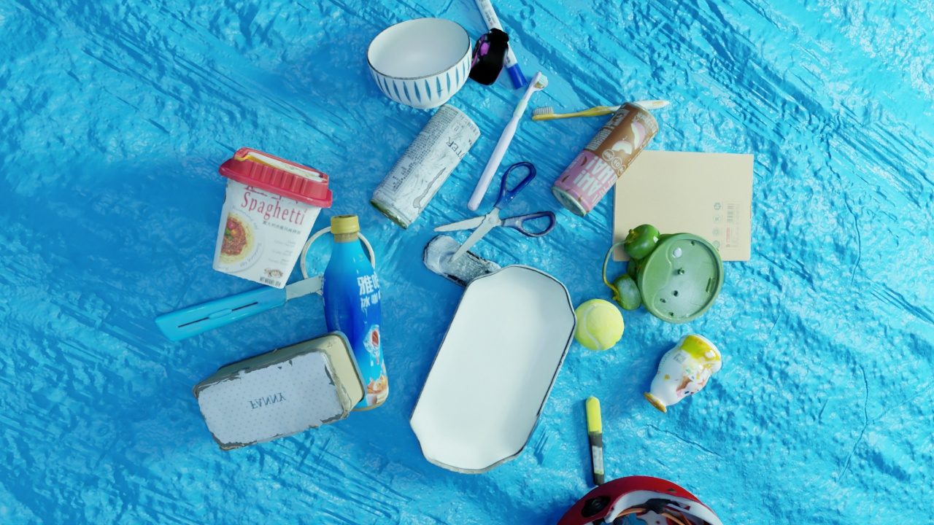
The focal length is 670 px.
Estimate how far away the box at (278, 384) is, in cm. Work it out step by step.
Edges: (201, 415), (358, 367)
True size ≈ 17.7 cm
Apparent size = √((358 − 201)² + (415 − 367)²) = 164 px
Distance from the camera = focal length × true size / apparent size = 670 × 17.7 / 164 = 72.3 cm
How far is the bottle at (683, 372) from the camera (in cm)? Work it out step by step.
Edges: (650, 403), (711, 342)
True size ≈ 11.3 cm
Apparent size = √((711 − 650)² + (403 − 342)²) = 86 px
Distance from the camera = focal length × true size / apparent size = 670 × 11.3 / 86 = 88.0 cm
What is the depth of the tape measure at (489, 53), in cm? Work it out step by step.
Edges: (495, 28), (480, 84)
True size ≈ 6.8 cm
Apparent size = √((495 − 480)² + (84 − 28)²) = 58 px
Distance from the camera = focal length × true size / apparent size = 670 × 6.8 / 58 = 78.6 cm
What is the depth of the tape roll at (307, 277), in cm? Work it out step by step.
Edges: (300, 270), (367, 239)
True size ≈ 8.7 cm
Apparent size = √((367 − 300)² + (270 − 239)²) = 74 px
Distance from the camera = focal length × true size / apparent size = 670 × 8.7 / 74 = 78.8 cm
